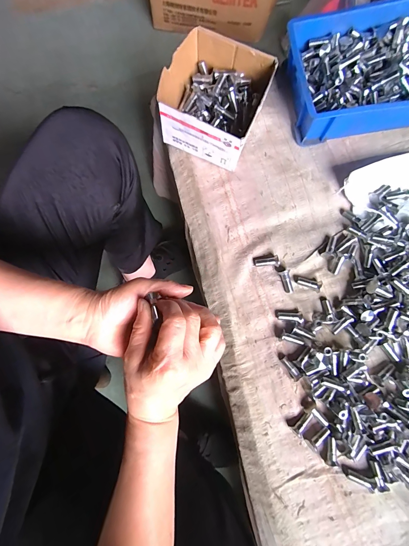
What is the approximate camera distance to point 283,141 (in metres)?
0.462

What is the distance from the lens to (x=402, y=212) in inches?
17.61

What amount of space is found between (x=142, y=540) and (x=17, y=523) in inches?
4.20

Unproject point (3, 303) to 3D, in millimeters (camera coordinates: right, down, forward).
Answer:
(-190, 29, 254)

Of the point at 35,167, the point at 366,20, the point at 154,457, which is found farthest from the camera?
the point at 366,20

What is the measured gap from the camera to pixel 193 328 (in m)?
0.250

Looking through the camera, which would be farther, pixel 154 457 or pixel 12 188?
pixel 12 188

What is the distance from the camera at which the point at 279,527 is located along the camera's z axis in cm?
36.0

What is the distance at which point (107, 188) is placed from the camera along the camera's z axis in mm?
364

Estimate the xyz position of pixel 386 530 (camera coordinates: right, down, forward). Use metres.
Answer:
(0.246, 0.349, 0.365)

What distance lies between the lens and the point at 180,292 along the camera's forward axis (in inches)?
11.04

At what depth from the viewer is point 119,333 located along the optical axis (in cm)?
27.3

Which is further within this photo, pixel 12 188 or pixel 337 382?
pixel 337 382

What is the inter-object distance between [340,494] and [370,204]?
43.3 cm

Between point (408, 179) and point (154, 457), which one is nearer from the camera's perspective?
point (154, 457)

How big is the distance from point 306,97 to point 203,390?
66.7 centimetres

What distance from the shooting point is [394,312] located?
38.2 centimetres

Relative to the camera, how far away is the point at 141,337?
0.252m

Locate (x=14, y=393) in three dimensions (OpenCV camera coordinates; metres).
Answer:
(-0.178, 0.113, 0.252)

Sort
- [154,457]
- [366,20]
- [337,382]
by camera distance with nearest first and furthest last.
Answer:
[154,457], [337,382], [366,20]

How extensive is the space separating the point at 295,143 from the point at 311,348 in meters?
0.339

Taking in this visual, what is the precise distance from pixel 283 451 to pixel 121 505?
235 mm

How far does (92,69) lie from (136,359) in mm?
1021
